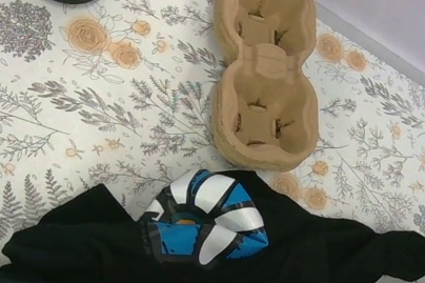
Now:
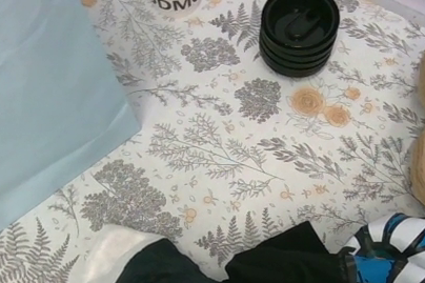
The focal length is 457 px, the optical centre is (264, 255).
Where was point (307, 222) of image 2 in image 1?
[101, 185]
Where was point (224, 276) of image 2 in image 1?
[4, 260]
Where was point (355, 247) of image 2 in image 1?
[157, 212]
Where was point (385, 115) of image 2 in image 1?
[181, 55]
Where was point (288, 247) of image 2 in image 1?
[79, 220]
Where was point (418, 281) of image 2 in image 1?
[226, 244]
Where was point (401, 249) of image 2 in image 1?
[207, 210]
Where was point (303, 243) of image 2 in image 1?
[99, 211]
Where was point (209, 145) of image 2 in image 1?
out of view
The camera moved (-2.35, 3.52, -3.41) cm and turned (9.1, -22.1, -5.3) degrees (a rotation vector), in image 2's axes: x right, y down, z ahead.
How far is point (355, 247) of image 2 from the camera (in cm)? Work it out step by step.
Same point in image 1: (157, 212)
Lens distortion: small
Without the rotation = (157, 212) rotated by (-9.1, 22.1, 5.3) degrees = (337, 284)
Shift in y = 284 - 247 = 37 px
Pixels from centre = 284 - 255 = 29 px
Depth = (focal length * move down - pixels from centre * move ahead) / shift = (457 * 3.52 - 29 * (-3.41)) / 37 = (1608.64 - (-98.89)) / 37 = 1707.53 / 37 = 46.1 cm
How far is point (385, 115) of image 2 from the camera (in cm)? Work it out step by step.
Same point in image 1: (181, 55)
Lens distortion: small
Without the rotation = (181, 55) rotated by (-9.1, 22.1, 5.3) degrees = (374, 137)
Shift in y = 137 - 115 = 22 px
Pixels from centre = 137 - 255 = -118 px
Depth = (focal length * move down - pixels from centre * move ahead) / shift = (457 * 3.52 - (-118) * (-3.41)) / 22 = (1608.64 - 402.38) / 22 = 1206.26 / 22 = 54.8 cm
